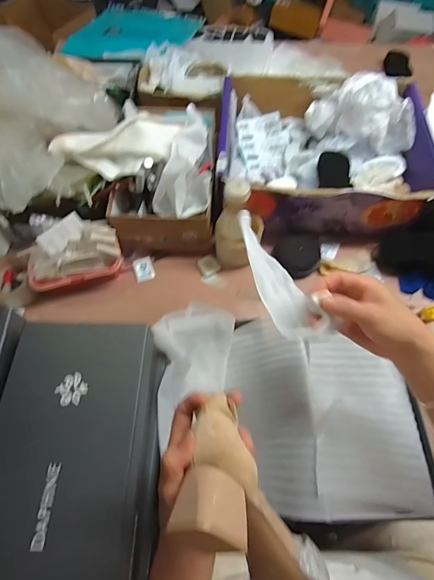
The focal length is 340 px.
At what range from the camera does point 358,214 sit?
639 mm

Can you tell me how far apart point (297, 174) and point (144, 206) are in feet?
1.050

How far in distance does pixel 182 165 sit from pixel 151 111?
0.250 m

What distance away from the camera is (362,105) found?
63.5 cm

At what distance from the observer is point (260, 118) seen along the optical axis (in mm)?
768

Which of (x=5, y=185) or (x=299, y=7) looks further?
(x=299, y=7)

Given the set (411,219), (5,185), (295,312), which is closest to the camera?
(295,312)

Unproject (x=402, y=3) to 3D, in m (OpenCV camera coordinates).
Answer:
(1.061, -1.636, 1.919)

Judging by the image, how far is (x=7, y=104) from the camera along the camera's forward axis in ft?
1.932

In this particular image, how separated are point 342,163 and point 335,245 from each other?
0.530ft

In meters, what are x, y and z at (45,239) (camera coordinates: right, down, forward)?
(-0.306, -0.090, 0.597)

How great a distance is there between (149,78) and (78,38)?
403mm

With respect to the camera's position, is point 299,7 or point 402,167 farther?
point 299,7

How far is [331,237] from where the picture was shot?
705mm

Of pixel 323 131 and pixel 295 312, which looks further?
pixel 323 131

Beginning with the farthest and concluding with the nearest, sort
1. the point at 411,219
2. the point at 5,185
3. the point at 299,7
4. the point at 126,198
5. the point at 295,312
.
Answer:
the point at 299,7
the point at 126,198
the point at 411,219
the point at 5,185
the point at 295,312

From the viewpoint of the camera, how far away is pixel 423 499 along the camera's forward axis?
431 millimetres

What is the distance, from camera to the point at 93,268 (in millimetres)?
612

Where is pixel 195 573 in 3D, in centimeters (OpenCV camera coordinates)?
(-1.9, 24.9, 29.5)

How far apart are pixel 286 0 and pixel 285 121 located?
5.902 ft

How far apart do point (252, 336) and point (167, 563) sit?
35.3 centimetres

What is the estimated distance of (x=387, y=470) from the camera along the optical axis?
439 millimetres

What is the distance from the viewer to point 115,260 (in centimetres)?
61.7
